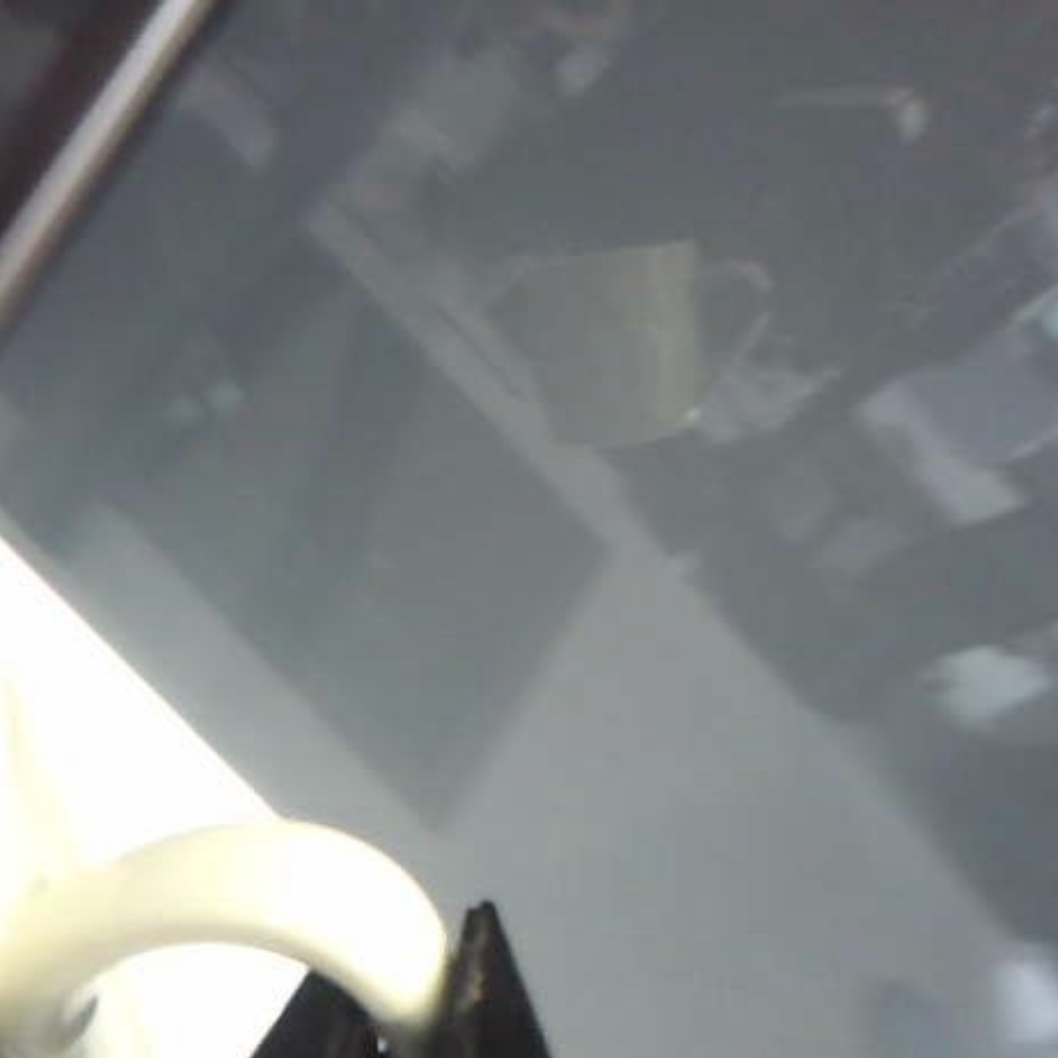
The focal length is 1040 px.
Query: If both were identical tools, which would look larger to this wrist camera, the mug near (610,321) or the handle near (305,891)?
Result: The handle
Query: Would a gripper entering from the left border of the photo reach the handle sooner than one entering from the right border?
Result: Yes
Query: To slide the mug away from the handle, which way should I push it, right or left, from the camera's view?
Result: Right
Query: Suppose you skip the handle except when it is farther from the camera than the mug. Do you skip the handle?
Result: Yes
